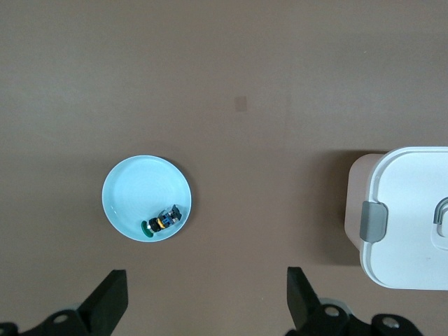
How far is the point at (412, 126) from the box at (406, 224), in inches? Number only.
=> 9.1
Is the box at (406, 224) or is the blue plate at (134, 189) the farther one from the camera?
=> blue plate
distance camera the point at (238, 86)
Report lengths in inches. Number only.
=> 21.1
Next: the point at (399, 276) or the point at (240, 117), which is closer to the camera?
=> point at (399, 276)
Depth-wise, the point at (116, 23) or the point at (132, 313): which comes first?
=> point at (116, 23)
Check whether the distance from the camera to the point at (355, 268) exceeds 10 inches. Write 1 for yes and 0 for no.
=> 1
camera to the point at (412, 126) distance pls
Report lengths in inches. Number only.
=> 21.5
